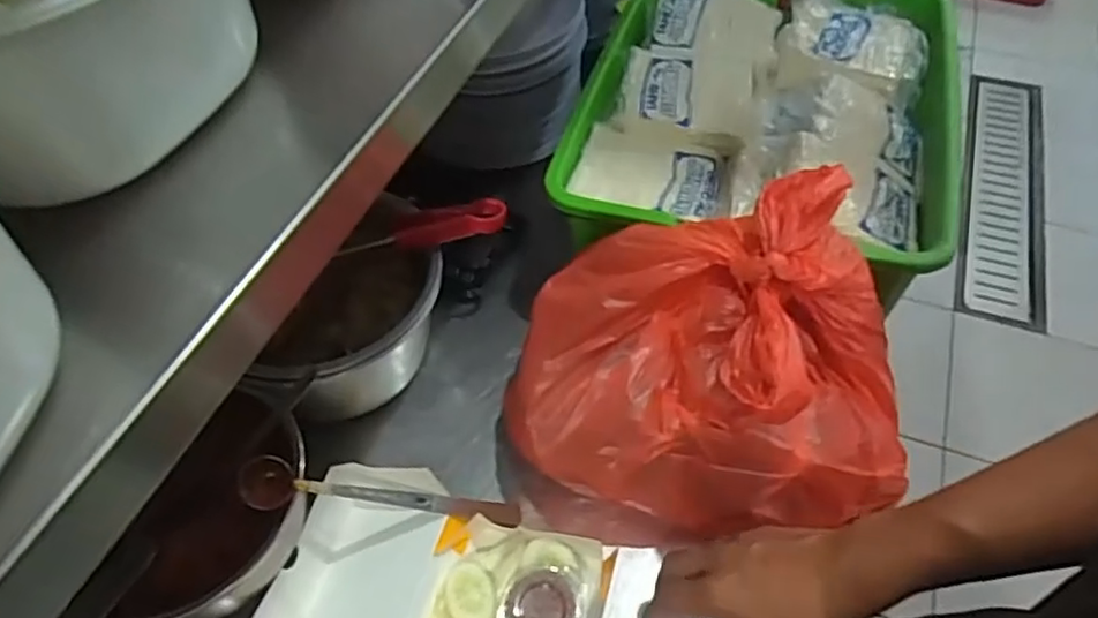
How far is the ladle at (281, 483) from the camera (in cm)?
56.8
